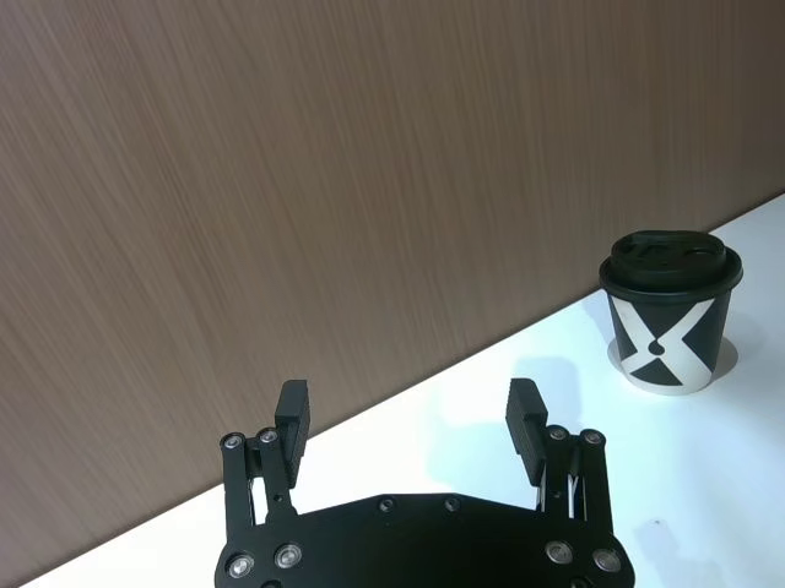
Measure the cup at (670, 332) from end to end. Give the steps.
Physical span ≈ 12.0 cm
Edges: (670, 232), (670, 393)
Apparent span = 393 - 232 = 161 px
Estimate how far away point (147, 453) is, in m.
0.368
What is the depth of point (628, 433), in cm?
34.2
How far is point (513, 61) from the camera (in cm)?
40.8
